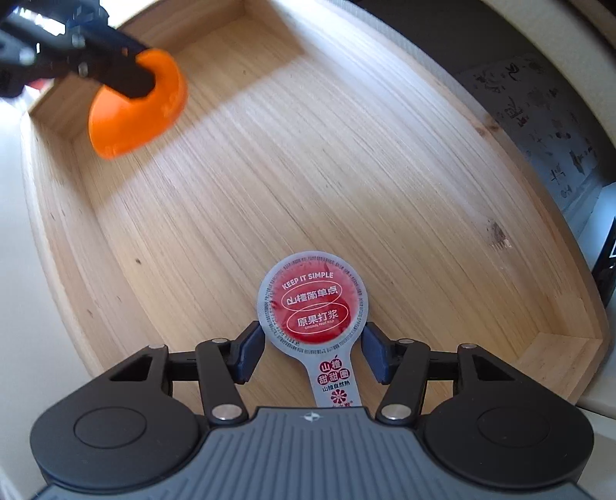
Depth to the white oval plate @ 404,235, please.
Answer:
white oval plate not visible
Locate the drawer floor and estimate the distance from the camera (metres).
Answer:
308,153, 0.164 m
